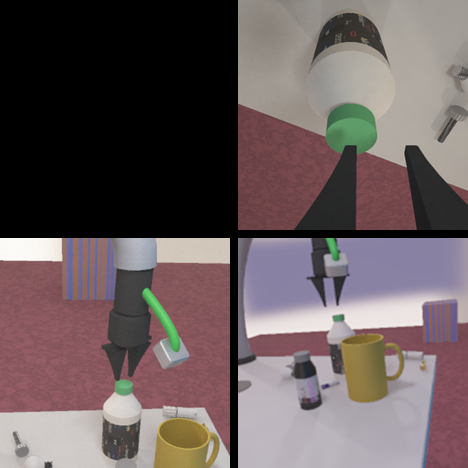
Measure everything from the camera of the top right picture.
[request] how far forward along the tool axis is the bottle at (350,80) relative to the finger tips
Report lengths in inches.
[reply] 2.0 in
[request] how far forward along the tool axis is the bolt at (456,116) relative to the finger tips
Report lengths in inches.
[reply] 6.3 in
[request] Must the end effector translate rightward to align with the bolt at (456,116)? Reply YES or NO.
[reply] YES
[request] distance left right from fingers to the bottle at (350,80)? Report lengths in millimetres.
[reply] left 15 mm
